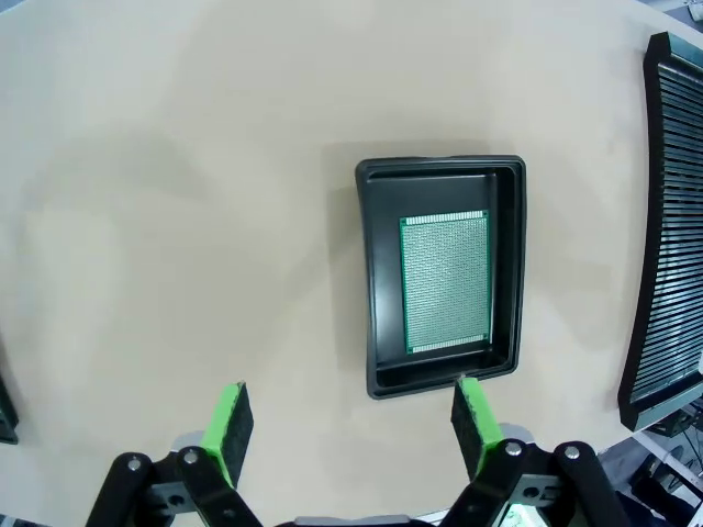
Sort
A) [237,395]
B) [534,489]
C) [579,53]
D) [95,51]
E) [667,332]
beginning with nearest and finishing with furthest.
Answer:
[534,489], [237,395], [95,51], [579,53], [667,332]

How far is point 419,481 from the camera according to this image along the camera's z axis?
386 mm

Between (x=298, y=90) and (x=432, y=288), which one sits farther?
(x=432, y=288)

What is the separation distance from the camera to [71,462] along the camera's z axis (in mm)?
313

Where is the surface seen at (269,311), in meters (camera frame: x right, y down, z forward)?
(-0.066, 0.034, 0.312)

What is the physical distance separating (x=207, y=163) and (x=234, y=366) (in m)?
0.167

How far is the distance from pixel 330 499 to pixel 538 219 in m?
0.352

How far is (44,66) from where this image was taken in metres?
0.228

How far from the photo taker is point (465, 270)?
332mm

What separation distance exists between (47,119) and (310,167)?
0.231 meters

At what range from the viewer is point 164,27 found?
0.244m

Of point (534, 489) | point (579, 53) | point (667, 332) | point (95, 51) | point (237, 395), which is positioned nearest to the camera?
point (534, 489)

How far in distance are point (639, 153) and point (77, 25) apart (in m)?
0.562

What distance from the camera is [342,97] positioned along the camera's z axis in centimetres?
28.3

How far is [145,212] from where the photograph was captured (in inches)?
10.89

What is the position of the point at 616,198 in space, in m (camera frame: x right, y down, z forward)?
(0.278, -0.074, 0.346)

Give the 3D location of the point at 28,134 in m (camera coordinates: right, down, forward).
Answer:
(-0.274, -0.113, 0.239)

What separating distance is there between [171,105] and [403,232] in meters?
0.208

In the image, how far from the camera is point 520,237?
305 millimetres

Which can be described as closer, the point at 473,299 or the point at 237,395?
the point at 237,395

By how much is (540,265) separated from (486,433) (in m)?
0.284

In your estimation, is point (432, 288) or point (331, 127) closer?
point (331, 127)

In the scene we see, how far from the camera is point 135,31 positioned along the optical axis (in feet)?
0.786
